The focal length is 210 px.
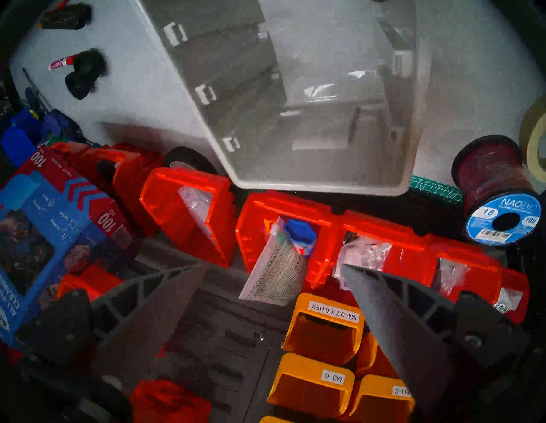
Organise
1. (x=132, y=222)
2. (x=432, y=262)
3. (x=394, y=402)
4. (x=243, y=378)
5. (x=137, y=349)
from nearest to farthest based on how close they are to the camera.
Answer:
(x=137, y=349)
(x=432, y=262)
(x=394, y=402)
(x=243, y=378)
(x=132, y=222)

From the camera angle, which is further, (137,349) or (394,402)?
(394,402)

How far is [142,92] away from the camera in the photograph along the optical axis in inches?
11.68

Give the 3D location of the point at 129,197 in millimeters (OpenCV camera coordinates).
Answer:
(-220, -23, 297)

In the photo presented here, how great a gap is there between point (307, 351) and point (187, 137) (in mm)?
387

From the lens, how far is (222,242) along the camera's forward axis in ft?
0.945

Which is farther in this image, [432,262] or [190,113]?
[190,113]

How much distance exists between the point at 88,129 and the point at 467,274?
2.572 feet

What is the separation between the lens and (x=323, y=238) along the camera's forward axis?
0.722ft

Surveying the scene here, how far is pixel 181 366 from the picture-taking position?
0.283 meters

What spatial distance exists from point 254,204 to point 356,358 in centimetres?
25.2

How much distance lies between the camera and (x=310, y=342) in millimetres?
270

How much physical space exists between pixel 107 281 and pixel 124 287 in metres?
0.205

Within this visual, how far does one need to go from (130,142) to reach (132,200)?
8.02 inches

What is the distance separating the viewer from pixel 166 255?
37.5cm

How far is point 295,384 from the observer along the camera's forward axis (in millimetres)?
239

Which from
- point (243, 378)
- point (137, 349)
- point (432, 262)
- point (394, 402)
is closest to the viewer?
point (137, 349)

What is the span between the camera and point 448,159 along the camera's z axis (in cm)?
22.7

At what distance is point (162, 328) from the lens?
7.6cm

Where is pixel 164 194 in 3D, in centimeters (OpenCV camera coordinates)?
(-14.8, -2.5, 27.4)

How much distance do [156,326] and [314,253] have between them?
19.0 cm

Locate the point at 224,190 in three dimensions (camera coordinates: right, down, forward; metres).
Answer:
(-0.057, -0.027, 0.249)

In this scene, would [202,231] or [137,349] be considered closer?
[137,349]
